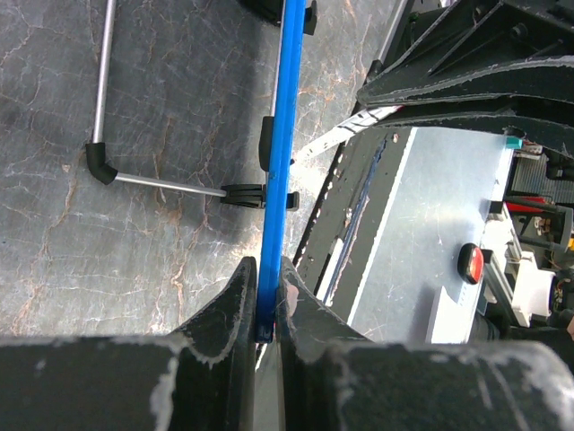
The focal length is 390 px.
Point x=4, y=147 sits 191 mm from the camera.
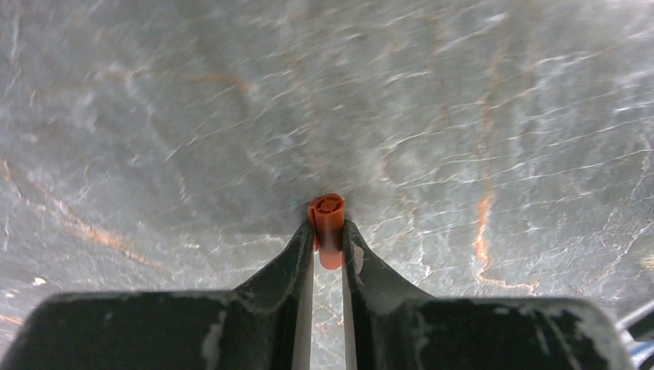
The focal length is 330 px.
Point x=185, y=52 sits 91 mm from the camera.
